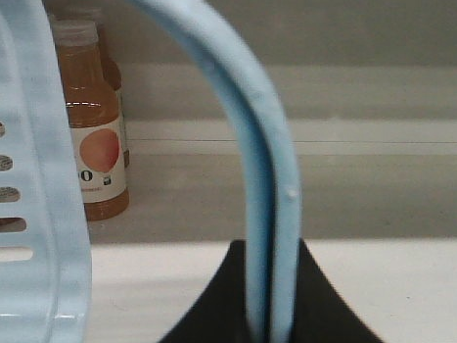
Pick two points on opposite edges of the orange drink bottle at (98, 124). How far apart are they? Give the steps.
True size ≈ 18.5 cm
Endpoints: (79, 20), (115, 215)
Size in the image = √((115 - 79)² + (215 - 20)²) = 198 px
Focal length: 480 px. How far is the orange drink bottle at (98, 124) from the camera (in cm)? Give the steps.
Depth = focal length × true size / size in the image = 480 × 18.5 / 198 = 44.8 cm
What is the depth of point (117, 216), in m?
0.48
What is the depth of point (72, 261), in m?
0.22
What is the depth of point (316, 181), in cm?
55.6
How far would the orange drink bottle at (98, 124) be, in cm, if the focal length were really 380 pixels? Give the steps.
Depth = focal length × true size / size in the image = 380 × 18.5 / 198 = 35.5 cm
